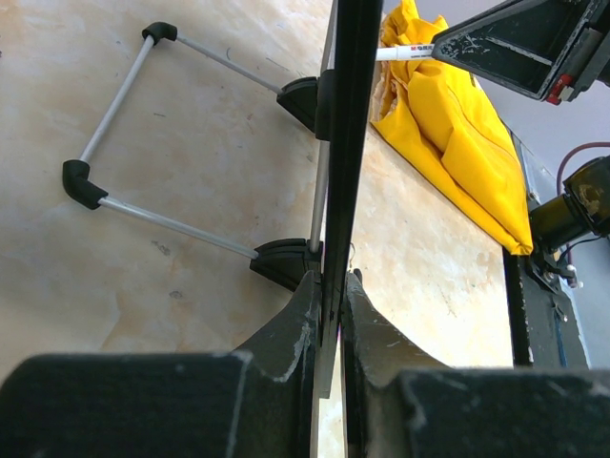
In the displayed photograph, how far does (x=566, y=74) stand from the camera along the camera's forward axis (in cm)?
26.3

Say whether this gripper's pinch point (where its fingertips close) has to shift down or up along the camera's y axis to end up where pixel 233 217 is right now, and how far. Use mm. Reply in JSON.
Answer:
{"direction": "up", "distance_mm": 27}

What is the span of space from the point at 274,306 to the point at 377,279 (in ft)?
0.329

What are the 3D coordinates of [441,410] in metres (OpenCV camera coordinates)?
(0.011, 0.015, 0.033)

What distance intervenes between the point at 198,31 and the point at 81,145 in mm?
157

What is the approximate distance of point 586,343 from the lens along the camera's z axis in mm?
496

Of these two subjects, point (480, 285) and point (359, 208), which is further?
point (480, 285)

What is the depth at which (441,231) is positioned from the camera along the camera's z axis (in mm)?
407

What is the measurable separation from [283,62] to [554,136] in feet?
2.088

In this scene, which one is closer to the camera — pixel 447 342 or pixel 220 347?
pixel 220 347

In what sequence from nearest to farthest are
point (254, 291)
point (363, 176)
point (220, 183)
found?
point (254, 291) < point (220, 183) < point (363, 176)

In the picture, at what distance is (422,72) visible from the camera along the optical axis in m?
0.432

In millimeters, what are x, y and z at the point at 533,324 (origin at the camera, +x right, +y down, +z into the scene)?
(246, 103, 426)

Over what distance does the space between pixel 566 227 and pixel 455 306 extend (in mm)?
267

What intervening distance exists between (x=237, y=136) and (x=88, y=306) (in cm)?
15.4

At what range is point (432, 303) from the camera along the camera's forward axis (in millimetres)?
336

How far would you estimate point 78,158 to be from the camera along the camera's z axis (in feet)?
0.691

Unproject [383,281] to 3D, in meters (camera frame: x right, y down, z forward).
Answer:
(0.060, 0.040, 0.312)

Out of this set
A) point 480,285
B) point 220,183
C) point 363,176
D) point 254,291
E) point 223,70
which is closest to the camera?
point 254,291

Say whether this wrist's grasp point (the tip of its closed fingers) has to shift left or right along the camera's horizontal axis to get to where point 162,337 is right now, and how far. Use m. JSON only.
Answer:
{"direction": "left", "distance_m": 0.074}

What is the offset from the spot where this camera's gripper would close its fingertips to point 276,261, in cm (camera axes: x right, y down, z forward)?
(-2.4, -0.2, 6.9)

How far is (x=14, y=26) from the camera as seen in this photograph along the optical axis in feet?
0.741

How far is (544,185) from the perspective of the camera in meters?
0.745

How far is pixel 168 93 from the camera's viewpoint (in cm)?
27.0

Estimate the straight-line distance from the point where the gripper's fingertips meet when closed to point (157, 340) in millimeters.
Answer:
92

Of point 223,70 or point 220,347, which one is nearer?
point 220,347

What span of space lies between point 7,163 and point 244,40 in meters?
0.226
